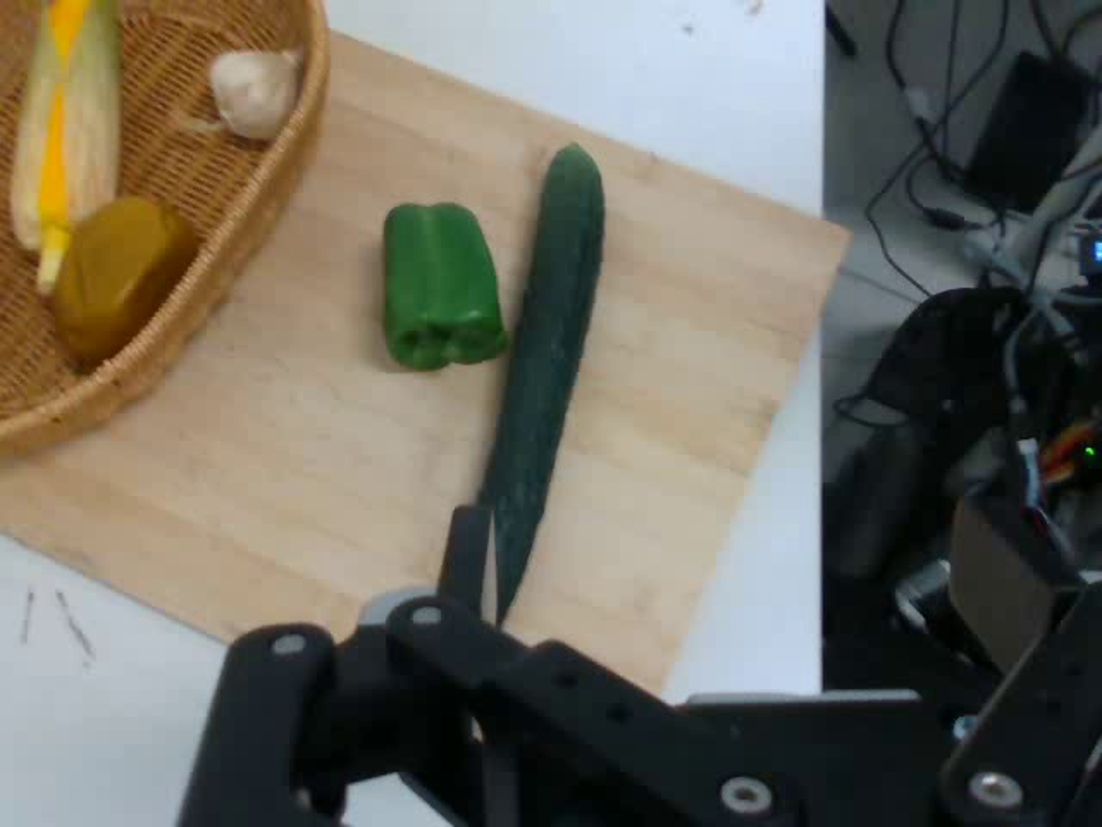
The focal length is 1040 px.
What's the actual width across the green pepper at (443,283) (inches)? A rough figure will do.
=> I'd estimate 2 in.
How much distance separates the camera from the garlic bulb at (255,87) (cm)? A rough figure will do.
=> Looks like 58 cm.
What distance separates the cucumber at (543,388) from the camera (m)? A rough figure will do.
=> Close to 0.54 m.
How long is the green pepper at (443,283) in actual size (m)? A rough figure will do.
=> That's around 0.08 m.
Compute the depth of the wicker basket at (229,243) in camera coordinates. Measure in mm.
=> Maybe 531 mm.
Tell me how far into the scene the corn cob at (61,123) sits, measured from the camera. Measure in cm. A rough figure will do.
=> Somewhere near 57 cm.
